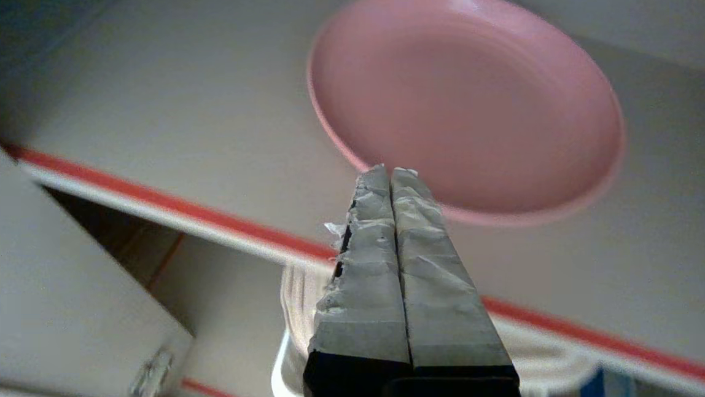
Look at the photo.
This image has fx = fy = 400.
what is distance of the pink dish located at (465,102) to the camera
A. 12.8 cm
B. 27.0 cm
B.

What's the distance from my viewpoint to pixel (360,129)?
A. 11.0 cm
B. 24.0 cm
C. 52.2 cm
D. 113.6 cm
B.

Could you work out the distance between the pink dish located at (465,102) and the red-edged shelf located at (207,213)?
A. 10.4 cm
B. 17.9 cm
C. 6.1 cm
D. 30.7 cm
B.

How far away does the red-edged shelf located at (207,213) sit from the point where this was shot?
A. 21.3 cm
B. 75.0 cm
C. 40.0 cm
D. 11.4 cm
A.

depth from camera for pixel (317,165)
A. 23.5 cm
B. 45.7 cm
A.

